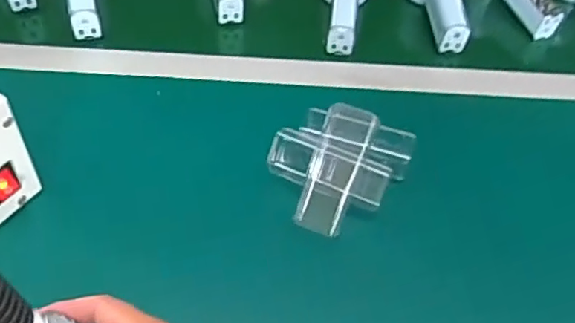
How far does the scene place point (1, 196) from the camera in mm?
438

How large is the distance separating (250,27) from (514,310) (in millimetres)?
752

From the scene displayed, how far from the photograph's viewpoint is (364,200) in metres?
0.484

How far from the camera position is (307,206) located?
1.558ft

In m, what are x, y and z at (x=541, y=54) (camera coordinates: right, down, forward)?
(0.306, -0.126, 0.719)

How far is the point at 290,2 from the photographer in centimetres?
112.0

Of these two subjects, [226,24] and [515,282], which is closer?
[515,282]

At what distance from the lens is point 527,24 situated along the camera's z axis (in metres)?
0.710

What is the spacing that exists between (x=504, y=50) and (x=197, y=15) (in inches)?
15.98

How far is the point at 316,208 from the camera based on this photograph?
18.61 inches

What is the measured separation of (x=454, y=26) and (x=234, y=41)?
0.247m

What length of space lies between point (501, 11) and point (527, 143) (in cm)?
25.7

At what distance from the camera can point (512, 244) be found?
0.601m

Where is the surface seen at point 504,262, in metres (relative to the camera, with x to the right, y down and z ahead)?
(0.230, 0.109, 0.612)

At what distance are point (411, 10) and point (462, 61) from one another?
13.6cm

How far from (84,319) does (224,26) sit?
0.424 metres

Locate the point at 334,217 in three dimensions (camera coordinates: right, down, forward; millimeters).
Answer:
(37, 46, 461)

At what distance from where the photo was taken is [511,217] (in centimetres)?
60.0

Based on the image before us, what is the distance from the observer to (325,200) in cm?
47.1
